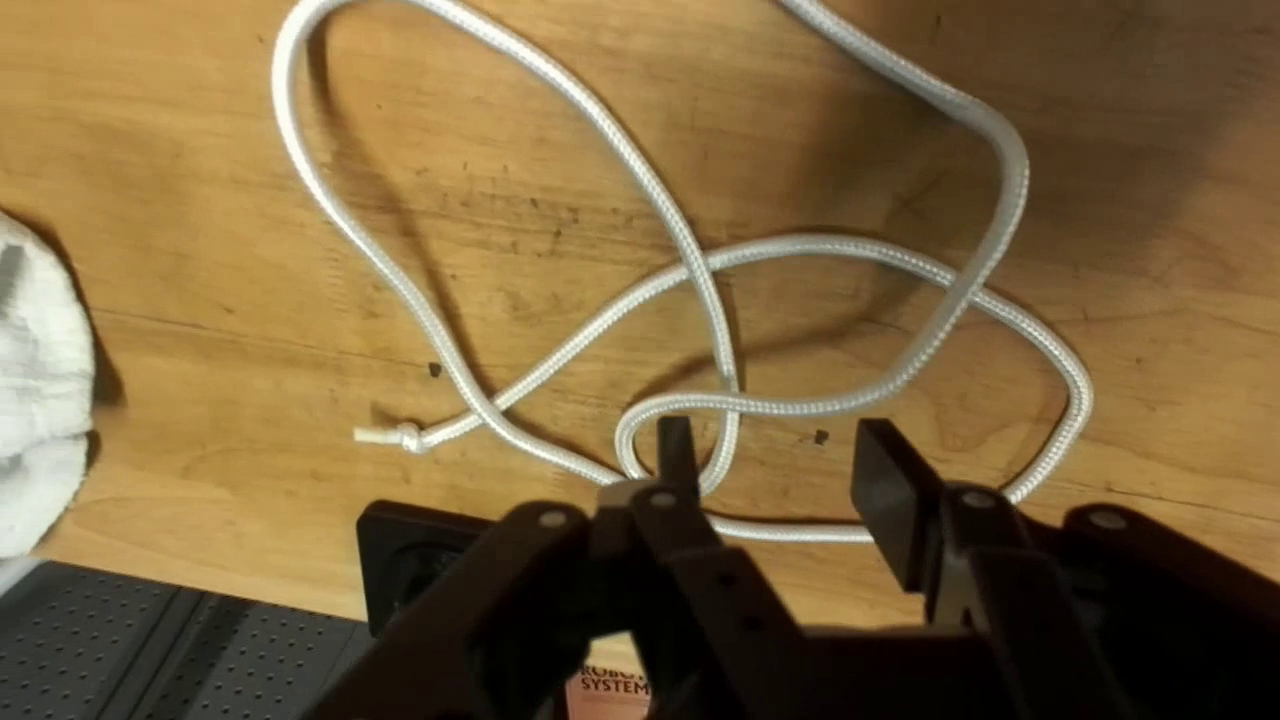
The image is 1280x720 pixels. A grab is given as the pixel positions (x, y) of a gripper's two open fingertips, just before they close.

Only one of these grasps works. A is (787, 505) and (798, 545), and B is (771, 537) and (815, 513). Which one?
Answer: A

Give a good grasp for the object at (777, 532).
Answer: [[798, 497], [805, 551]]

